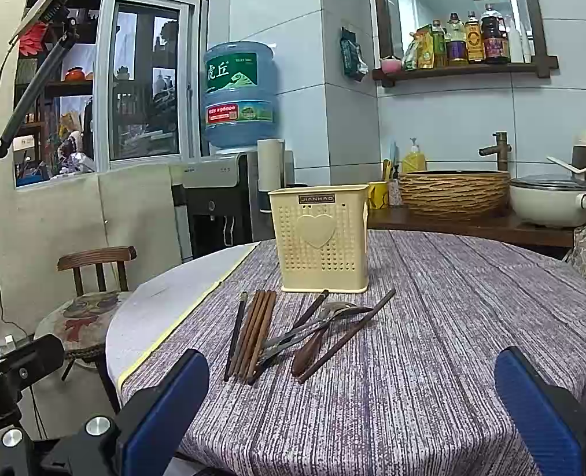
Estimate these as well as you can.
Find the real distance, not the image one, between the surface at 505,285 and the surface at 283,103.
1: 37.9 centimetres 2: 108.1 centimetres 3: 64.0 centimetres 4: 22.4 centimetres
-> 2
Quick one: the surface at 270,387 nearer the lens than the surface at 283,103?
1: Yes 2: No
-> 1
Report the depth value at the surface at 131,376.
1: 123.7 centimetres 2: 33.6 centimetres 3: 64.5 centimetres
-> 2
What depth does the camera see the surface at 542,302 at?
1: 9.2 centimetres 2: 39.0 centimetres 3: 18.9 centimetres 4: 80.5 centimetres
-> 2
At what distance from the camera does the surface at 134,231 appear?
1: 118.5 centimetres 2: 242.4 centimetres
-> 1
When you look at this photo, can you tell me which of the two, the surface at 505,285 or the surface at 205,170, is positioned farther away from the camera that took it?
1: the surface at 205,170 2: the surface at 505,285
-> 1
